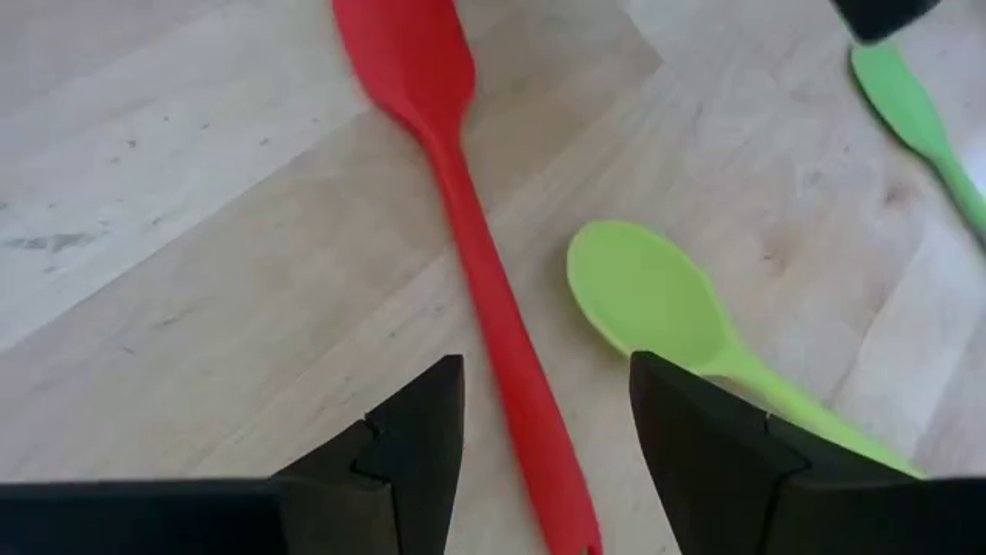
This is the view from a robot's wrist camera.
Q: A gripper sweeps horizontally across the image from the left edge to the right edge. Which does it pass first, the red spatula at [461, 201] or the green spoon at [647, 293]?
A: the red spatula
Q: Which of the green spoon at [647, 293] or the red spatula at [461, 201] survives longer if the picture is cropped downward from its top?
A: the green spoon
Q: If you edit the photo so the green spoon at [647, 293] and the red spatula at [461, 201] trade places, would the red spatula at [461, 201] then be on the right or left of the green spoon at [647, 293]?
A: right
